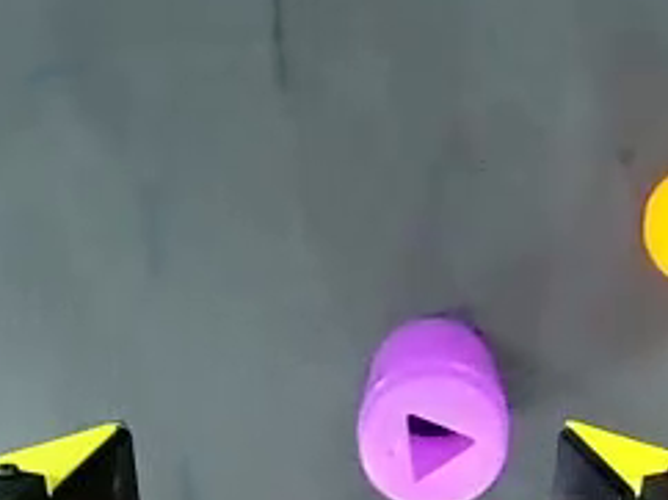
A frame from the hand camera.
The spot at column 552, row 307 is 0.0 in above the table.
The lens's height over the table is 6.3 in.
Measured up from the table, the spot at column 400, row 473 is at 2.0 in.
